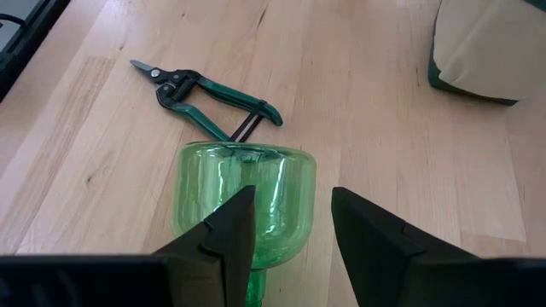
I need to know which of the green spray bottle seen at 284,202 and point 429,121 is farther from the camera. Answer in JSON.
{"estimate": "point 429,121"}
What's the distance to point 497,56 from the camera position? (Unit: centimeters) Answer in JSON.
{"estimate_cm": 20.6}
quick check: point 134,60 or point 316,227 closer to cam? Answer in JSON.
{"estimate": "point 316,227"}
